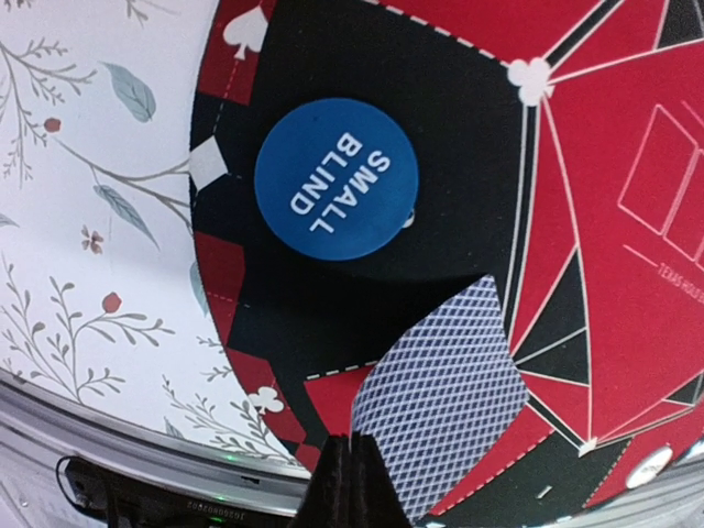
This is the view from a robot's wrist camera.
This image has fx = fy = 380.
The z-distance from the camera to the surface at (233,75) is 9.6 cm.
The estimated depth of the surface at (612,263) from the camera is 12.7 cm.
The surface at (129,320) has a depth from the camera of 12.7 cm.
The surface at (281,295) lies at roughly 12.4 cm from the camera.
